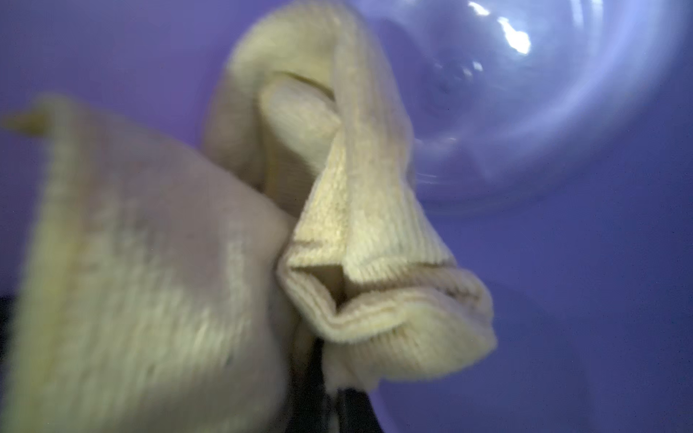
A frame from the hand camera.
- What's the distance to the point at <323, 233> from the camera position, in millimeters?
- Around 67 mm.
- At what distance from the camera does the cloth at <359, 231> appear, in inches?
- Roughly 2.5 in from the viewpoint.
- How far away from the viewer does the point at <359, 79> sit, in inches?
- Roughly 2.4 in from the viewpoint.
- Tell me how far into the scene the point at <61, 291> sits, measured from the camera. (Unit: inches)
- Its depth is about 1.9 in.
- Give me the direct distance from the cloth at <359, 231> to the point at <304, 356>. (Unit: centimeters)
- Close to 4.1 cm.
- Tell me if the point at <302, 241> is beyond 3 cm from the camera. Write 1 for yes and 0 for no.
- 1
